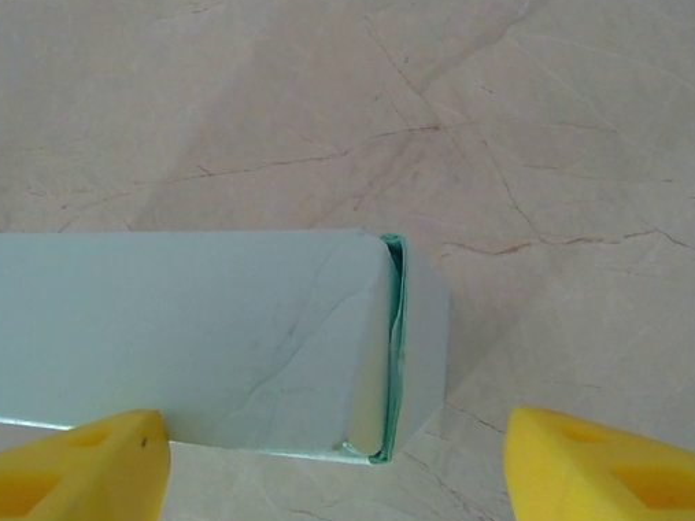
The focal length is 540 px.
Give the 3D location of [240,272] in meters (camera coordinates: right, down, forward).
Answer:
(-0.021, 0.002, 0.106)

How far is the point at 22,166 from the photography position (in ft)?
0.84

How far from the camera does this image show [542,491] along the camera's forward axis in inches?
3.22

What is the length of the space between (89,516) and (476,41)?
0.649ft

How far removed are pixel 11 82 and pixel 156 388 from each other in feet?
0.80

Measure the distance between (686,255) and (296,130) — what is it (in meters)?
0.15

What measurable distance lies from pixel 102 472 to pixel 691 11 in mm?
223

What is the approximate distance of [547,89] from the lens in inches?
7.71

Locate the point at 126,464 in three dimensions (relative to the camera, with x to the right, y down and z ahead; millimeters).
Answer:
(-33, 30, 79)

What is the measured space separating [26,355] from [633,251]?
17.8 cm

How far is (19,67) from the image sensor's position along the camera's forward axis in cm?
26.5

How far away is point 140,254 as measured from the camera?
0.11 m

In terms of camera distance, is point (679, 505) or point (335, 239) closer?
point (679, 505)

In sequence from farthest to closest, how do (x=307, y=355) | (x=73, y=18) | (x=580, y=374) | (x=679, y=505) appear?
(x=73, y=18) > (x=580, y=374) > (x=307, y=355) > (x=679, y=505)

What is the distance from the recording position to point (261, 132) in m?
0.22

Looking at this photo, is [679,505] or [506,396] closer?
[679,505]

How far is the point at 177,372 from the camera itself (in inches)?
3.97

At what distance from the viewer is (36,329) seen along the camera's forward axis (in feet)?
0.37

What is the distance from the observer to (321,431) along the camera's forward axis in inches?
3.58

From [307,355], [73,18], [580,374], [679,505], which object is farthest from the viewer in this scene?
[73,18]

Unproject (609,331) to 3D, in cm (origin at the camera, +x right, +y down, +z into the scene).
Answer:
(8.5, 2.3, 18.0)

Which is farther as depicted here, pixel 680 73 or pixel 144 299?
pixel 680 73

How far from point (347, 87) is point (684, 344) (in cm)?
15.0
